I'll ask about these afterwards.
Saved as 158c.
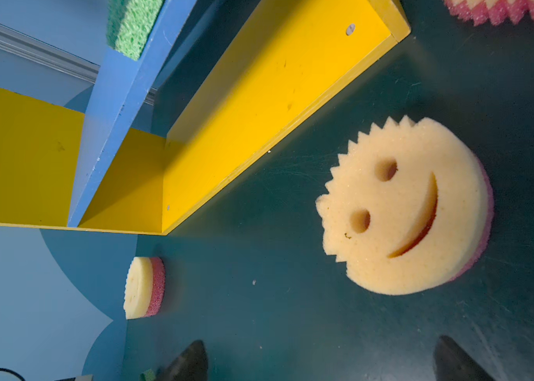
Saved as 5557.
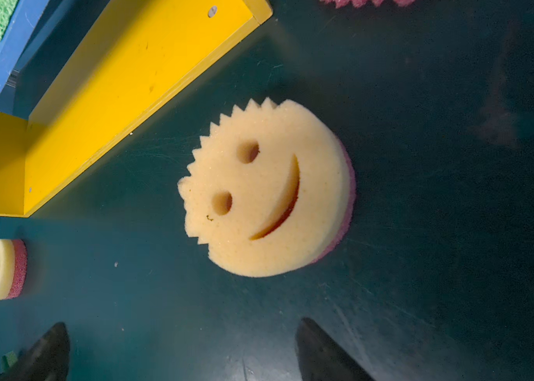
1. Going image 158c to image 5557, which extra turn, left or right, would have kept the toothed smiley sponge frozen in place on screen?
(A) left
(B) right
A
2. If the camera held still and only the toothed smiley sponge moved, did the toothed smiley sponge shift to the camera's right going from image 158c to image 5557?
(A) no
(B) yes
A
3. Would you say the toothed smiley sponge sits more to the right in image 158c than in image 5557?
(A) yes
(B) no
A
